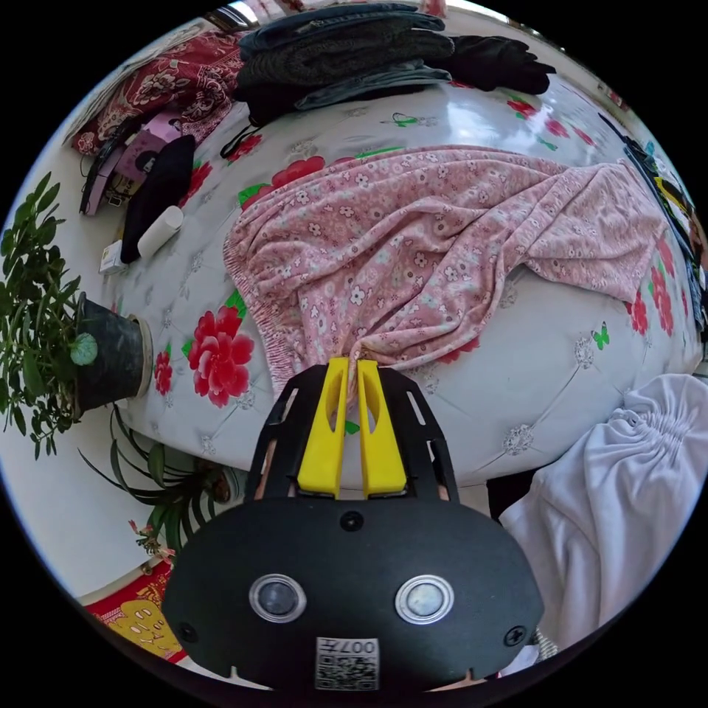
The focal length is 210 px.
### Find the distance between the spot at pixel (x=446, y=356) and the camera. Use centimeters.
17.9 centimeters

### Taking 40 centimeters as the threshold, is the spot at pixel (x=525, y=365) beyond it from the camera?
no

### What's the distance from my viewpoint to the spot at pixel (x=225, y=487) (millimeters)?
658 millimeters

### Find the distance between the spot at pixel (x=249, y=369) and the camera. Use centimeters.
24.0 centimeters

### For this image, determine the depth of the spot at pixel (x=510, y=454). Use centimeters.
16.3 centimeters

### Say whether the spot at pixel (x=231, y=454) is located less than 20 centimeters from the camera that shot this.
no

